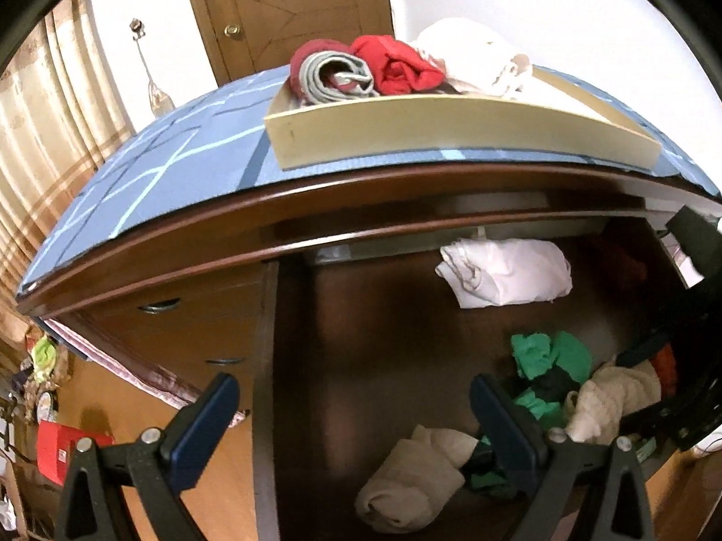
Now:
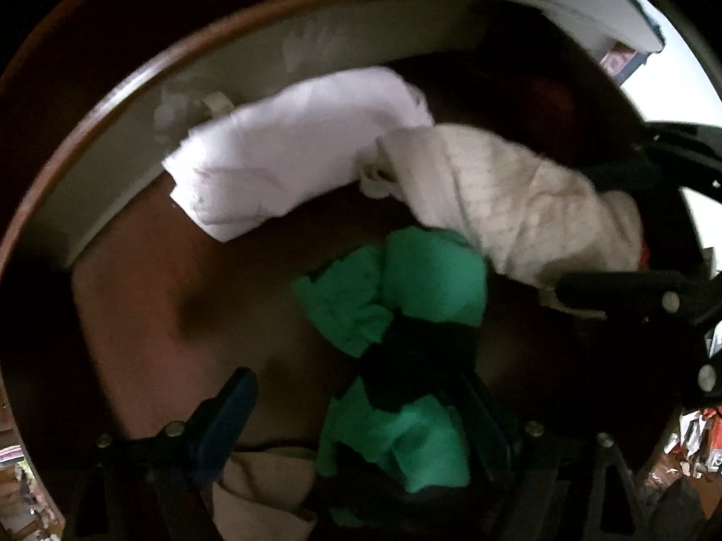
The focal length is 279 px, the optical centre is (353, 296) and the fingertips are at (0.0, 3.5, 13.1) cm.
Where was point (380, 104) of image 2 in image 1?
[551, 264]
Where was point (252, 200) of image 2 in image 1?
[492, 291]
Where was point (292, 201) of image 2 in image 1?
[506, 300]
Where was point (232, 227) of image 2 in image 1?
[473, 300]
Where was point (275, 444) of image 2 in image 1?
[458, 428]
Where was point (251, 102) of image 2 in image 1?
[493, 239]
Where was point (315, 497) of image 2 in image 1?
[468, 465]
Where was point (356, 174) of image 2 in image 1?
[534, 297]
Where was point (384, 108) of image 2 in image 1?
[552, 266]
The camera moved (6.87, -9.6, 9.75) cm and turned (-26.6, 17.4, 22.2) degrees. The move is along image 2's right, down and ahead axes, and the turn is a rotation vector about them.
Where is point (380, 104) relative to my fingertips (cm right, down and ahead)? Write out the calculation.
Match in image 1: (551, 264)
Lens distortion: too large to triangulate
Depth by eye ≈ 12.1 cm
Right of the camera ≈ 1.4 cm
Down from the camera ≈ -10.2 cm
Offset = (right, down, depth) - fingertips = (1.4, -10.2, 12.1) - (0.0, 3.5, 13.1) = (1.4, -13.7, -1.0) cm
Would closing now pinch that exact spot? no
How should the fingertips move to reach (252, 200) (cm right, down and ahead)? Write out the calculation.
Match in image 1: (492, 291)
Lens distortion: too large to triangulate
Depth by eye ≈ 11.6 cm
Right of the camera ≈ -4.6 cm
Down from the camera ≈ -4.4 cm
Offset = (right, down, depth) - fingertips = (-4.6, -4.4, 11.6) - (0.0, 3.5, 13.1) = (-4.6, -7.9, -1.5) cm
Would closing now pinch that exact spot? no
